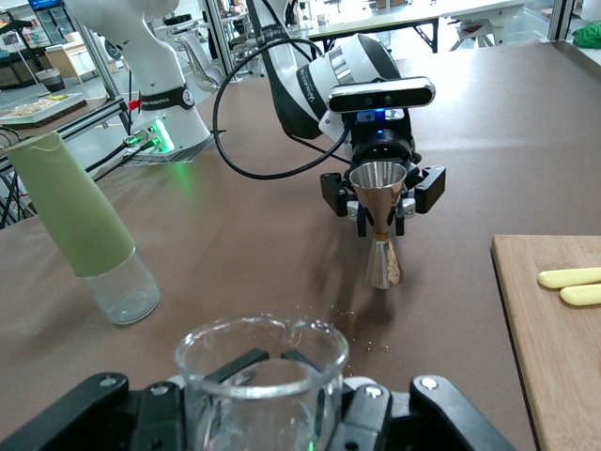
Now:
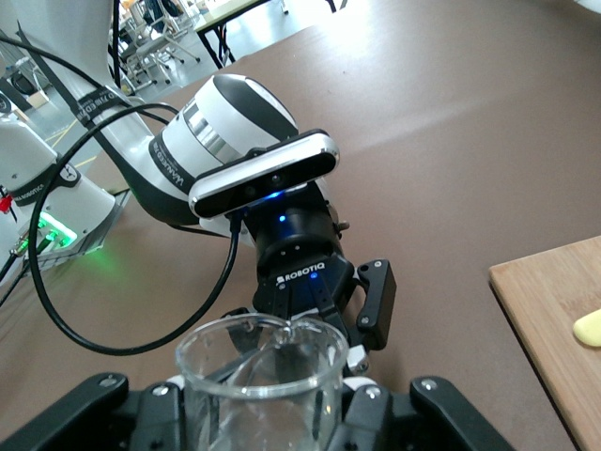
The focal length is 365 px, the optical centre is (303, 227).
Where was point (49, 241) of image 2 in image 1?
[152, 144]
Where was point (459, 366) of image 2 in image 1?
[448, 287]
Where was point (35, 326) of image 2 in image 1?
[125, 197]
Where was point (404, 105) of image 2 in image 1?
[470, 130]
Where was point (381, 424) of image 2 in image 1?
on the gripper
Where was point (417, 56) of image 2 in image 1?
[494, 101]
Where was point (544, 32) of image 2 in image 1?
out of view
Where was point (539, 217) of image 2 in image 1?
[545, 221]
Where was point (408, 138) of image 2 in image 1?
[464, 151]
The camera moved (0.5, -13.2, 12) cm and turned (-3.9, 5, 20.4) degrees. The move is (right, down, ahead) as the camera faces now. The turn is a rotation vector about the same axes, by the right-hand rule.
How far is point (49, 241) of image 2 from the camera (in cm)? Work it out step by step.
Match in image 1: (152, 144)
Lens distortion: small
Without the rotation = (152, 144) rotated by (3.9, -5, -20.4) degrees = (86, 181)
Parallax in y = 181 - 241 = -60 px
Pixels from centre = 181 - 227 = -46 px
Depth = (focal length * move down - pixels from centre * move ahead) / parallax = (365 * (-13.2) - (-46) * 12) / (-60) = (-4818 - (-552)) / (-60) = -4266 / (-60) = 71.1 cm
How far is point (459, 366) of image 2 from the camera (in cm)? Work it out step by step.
Match in image 1: (448, 287)
Lens distortion: small
Without the rotation = (448, 287) rotated by (3.9, -5, -20.4) degrees = (419, 214)
Parallax in y = 214 - 366 = -152 px
Pixels from centre = 214 - 227 = -13 px
Depth = (focal length * move down - pixels from centre * move ahead) / parallax = (365 * (-13.2) - (-13) * 12) / (-152) = (-4818 - (-156)) / (-152) = -4662 / (-152) = 30.7 cm
